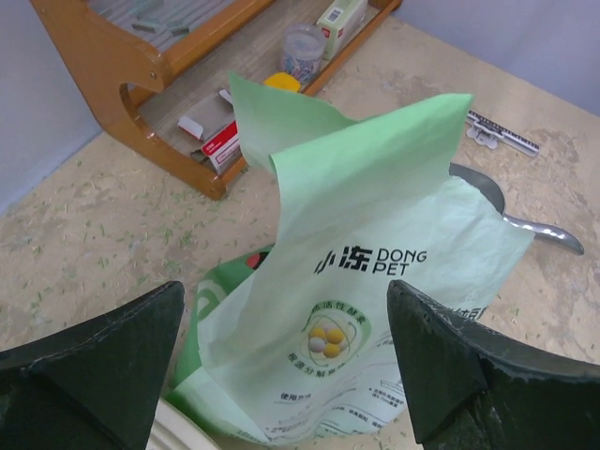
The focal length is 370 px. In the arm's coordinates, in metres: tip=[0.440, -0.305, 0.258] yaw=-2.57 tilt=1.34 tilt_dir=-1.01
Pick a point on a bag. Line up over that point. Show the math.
Bag: at (286, 363)
Where the gripper would land: (284, 289)
Error right in the picture ≈ 0.003 m
Error up in the picture ≈ -0.018 m
Picture right, in the arm's axes = (cos(yaw), sin(yaw)) = (cos(-2.57), sin(-2.57)) = (-0.841, -0.541)
Picture up, in the arm's axes = (-sin(yaw), cos(yaw)) = (0.541, -0.841)
Move = error right × picture right + error up × picture up = 0.003 × (-0.841, -0.541) + (-0.018) × (0.541, -0.841) = (-0.012, 0.014) m
Goal = tip + move = (0.440, -0.305) + (-0.012, 0.014) = (0.428, -0.291) m
Length of the move = √((-0.012)² + 0.014²) = 0.018 m
Lined up before the move (within 0.02 m)? 0.018 < 0.02, so yes
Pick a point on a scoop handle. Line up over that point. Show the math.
Scoop handle: at (553, 233)
Where the gripper would land: (284, 289)
Error right in the picture ≈ 0.331 m
Error up in the picture ≈ 0.158 m
Picture right, in the arm's axes = (cos(yaw), sin(yaw)) = (cos(-2.57), sin(-2.57)) = (-0.841, -0.541)
Picture up, in the arm's axes = (-sin(yaw), cos(yaw)) = (0.541, -0.841)
Move = error right × picture right + error up × picture up = 0.331 × (-0.841, -0.541) + 0.158 × (0.541, -0.841) = (-0.193, -0.312) m
Goal = tip + move = (0.440, -0.305) + (-0.193, -0.312) = (0.247, -0.617) m
Length of the move = √((-0.193)² + (-0.312)²) = 0.367 m
Lined up before the move (within 0.02 m)? 0.367 ≥ 0.02, so no
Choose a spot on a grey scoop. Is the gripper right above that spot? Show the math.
Grey scoop: at (478, 178)
Where the gripper would land: (284, 289)
Error right in the picture ≈ 0.234 m
Error up in the picture ≈ 0.216 m
Picture right, in the arm's axes = (cos(yaw), sin(yaw)) = (cos(-2.57), sin(-2.57)) = (-0.841, -0.541)
Picture up, in the arm's axes = (-sin(yaw), cos(yaw)) = (0.541, -0.841)
Move = error right × picture right + error up × picture up = 0.234 × (-0.841, -0.541) + 0.216 × (0.541, -0.841) = (-0.080, -0.308) m
Goal = tip + move = (0.440, -0.305) + (-0.080, -0.308) = (0.360, -0.613) m
Length of the move = √((-0.080)² + (-0.308)²) = 0.318 m
Lined up (within 0.02 m)? 0.318 ≥ 0.02, so no
